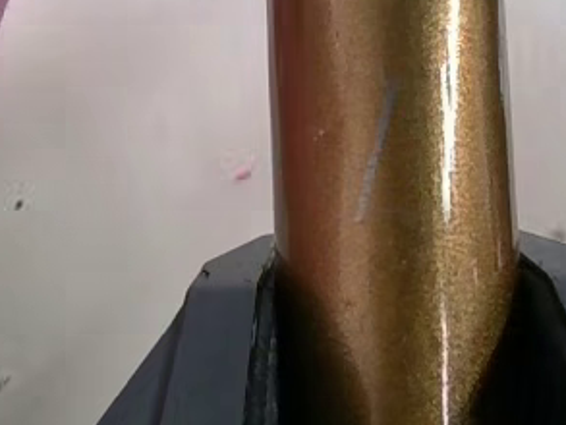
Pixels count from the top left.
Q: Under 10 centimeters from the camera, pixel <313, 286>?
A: yes
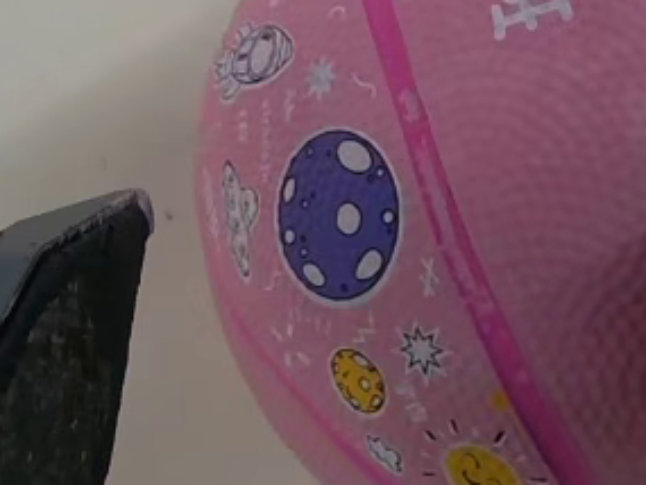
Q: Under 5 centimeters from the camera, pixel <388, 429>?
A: no
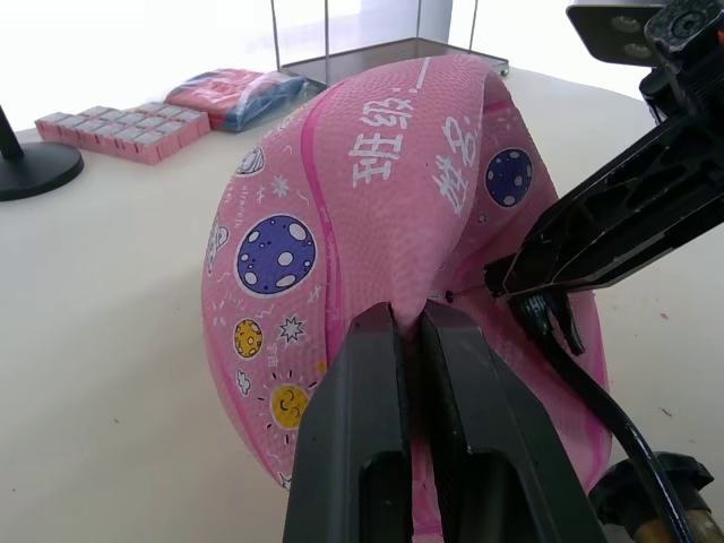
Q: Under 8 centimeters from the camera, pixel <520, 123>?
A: no
